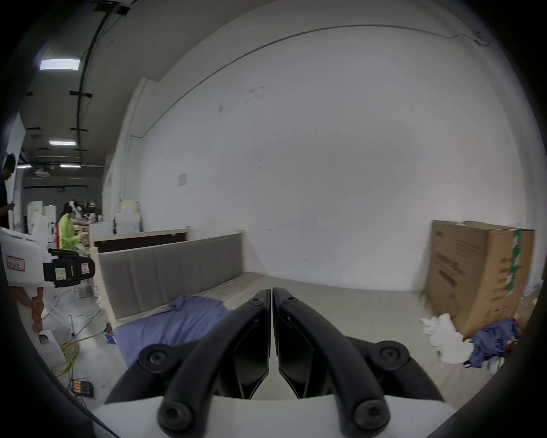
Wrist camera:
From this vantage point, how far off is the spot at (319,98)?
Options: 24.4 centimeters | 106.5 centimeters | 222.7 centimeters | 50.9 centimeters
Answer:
106.5 centimeters
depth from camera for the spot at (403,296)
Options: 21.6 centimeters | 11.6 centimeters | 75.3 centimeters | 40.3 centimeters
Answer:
75.3 centimeters
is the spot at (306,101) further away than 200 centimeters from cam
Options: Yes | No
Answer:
No
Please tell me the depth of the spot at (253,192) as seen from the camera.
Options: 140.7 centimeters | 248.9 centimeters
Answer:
140.7 centimeters
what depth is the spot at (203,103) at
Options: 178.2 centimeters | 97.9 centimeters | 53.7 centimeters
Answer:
178.2 centimeters
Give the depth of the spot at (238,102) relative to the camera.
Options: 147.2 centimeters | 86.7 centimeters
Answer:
147.2 centimeters
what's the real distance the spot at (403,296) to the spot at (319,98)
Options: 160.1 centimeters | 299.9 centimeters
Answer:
160.1 centimeters
